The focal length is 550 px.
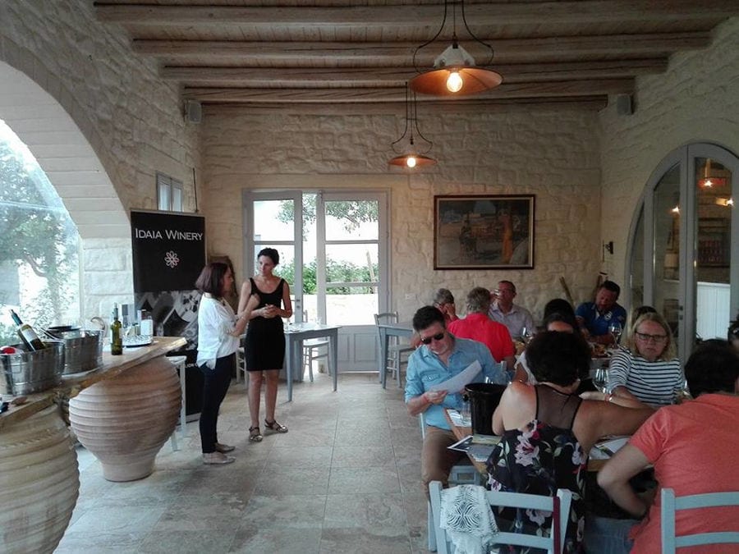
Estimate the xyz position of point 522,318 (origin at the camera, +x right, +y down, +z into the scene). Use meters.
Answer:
(1.57, 0.42, 5.64)

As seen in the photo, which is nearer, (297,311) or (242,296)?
(242,296)

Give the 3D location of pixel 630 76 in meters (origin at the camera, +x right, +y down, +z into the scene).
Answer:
(2.89, -2.22, 6.09)

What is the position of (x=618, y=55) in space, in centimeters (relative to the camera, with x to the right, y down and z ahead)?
(248, -221, 547)

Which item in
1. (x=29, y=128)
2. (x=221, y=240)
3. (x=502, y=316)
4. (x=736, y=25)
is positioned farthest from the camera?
(x=221, y=240)

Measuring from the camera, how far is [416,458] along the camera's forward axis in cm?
424

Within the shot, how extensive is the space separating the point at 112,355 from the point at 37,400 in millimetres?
1007

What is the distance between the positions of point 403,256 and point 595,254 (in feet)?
8.40

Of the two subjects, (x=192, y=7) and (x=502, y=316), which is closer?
(x=192, y=7)

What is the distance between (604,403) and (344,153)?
5.70 m

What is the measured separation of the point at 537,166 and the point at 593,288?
5.86ft

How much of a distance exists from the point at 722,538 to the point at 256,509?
257cm

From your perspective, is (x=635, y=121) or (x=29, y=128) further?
(x=635, y=121)

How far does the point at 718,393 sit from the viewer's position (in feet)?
6.04

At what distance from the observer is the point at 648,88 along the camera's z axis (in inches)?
234

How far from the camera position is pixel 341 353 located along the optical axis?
734 centimetres

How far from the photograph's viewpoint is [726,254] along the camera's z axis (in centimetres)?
466

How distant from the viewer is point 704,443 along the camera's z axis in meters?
1.65

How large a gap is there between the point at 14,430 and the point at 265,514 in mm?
1603

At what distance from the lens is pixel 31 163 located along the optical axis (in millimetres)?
4090

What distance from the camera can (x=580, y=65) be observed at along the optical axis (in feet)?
18.6

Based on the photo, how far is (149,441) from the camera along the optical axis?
3.69 m

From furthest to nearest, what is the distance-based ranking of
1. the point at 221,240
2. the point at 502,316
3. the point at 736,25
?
the point at 221,240 → the point at 502,316 → the point at 736,25
